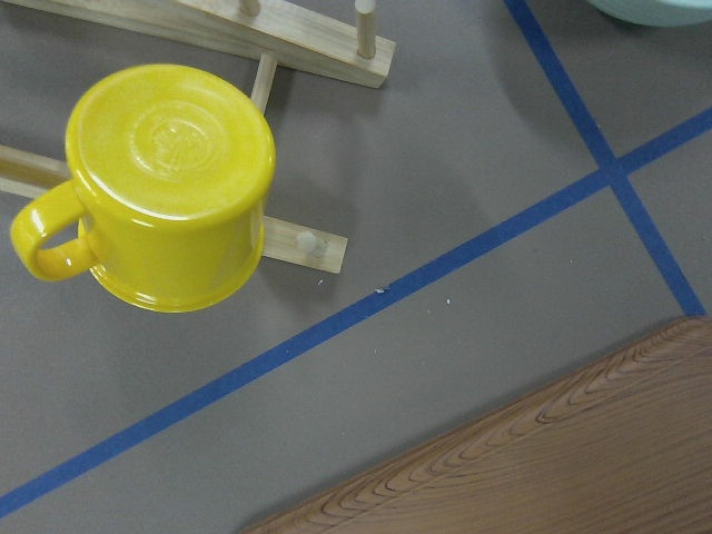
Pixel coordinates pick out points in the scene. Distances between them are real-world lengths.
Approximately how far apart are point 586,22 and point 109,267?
0.858 feet

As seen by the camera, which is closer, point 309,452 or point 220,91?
point 220,91

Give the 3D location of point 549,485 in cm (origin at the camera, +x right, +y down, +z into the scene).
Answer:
(9.3, 10.4, 24.7)

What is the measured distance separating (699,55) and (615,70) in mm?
45

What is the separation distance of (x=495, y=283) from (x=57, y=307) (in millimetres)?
230

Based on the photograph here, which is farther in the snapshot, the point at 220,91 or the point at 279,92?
the point at 279,92

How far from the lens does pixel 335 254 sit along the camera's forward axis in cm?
25.2

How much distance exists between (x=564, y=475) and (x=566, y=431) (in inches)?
0.83

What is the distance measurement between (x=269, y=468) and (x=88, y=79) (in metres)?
0.23

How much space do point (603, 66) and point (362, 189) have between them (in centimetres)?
14.2

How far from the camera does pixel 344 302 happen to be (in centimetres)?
26.8

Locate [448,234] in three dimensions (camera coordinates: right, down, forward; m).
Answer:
(0.048, -0.018, 0.268)

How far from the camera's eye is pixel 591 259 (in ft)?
0.87

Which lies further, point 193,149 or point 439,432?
point 439,432

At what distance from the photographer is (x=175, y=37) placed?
0.885ft

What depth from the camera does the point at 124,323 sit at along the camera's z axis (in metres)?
0.27

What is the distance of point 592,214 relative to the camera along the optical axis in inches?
10.51

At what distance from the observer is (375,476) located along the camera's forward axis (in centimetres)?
25.7

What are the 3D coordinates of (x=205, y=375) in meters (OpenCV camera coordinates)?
(-0.078, 0.055, 0.268)

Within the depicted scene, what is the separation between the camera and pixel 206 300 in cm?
21.3

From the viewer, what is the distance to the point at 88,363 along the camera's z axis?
0.886 feet
